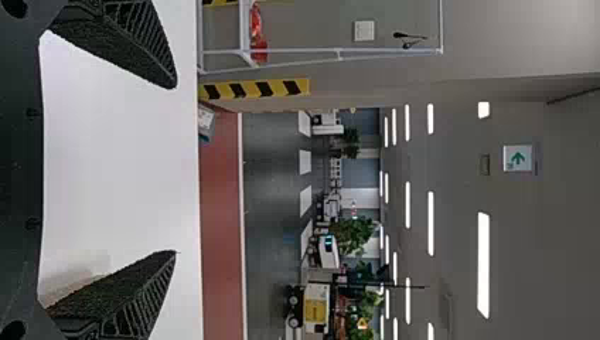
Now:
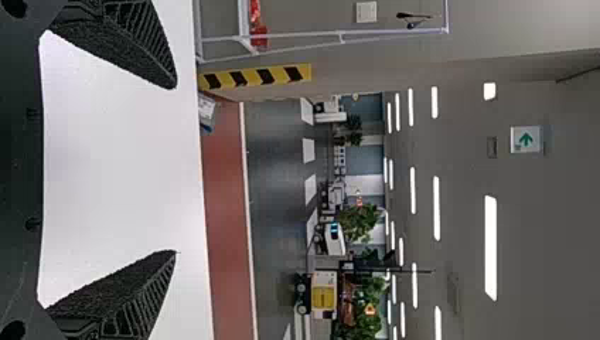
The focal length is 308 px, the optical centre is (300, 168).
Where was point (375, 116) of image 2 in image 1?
[372, 130]
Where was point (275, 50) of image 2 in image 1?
[275, 64]
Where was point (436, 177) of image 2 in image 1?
[431, 193]
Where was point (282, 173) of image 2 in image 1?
[278, 184]
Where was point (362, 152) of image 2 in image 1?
[359, 165]
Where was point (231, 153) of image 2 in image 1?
[227, 163]
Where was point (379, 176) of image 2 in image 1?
[375, 189]
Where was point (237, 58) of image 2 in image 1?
[237, 71]
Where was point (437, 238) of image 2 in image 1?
[431, 253]
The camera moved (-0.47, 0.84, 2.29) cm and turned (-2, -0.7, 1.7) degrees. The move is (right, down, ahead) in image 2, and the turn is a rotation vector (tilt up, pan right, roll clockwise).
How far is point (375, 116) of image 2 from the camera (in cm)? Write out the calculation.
Match in image 1: (372, 130)
Lens distortion: small
Corrected for the turn = (372, 130) rotated by (2, 0.7, -1.7) degrees = (375, 117)
Disparity in y = 117 − 116 = 1 px, too small to triangulate
Depth ≈ 1026.9 cm
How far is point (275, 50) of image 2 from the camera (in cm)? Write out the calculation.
Match in image 1: (275, 64)
Lens distortion: small
Corrected for the turn = (275, 64) rotated by (2, 0.7, -1.7) degrees = (275, 53)
Disparity in y = 53 − 50 = 3 px, too small to triangulate
Depth ≈ 191.4 cm
